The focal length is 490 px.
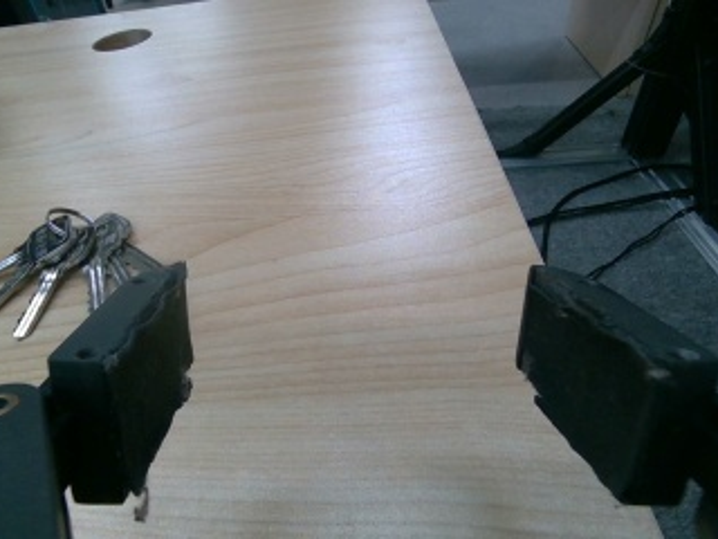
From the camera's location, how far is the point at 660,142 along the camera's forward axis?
1.27 metres

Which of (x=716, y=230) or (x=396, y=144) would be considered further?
(x=716, y=230)

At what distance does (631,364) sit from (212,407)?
4.30 inches

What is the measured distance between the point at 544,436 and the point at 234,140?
19.9cm

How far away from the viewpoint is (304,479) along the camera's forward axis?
123 millimetres

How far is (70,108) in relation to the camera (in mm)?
297

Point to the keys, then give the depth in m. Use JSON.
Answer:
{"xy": [57, 270], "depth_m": 0.178}

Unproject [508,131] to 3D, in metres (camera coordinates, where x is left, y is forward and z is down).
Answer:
(-0.429, 1.458, -0.401)

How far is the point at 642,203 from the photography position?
117.8cm

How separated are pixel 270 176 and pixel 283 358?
0.10 metres

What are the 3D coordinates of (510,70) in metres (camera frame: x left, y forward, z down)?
(-0.458, 1.531, -0.607)

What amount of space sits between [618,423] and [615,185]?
132.6 centimetres

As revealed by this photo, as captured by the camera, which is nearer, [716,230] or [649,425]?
[649,425]

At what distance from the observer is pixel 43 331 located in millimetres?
164

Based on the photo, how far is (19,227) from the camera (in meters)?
0.21

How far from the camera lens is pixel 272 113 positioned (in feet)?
0.89

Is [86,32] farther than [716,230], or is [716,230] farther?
[716,230]

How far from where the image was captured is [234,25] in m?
0.38
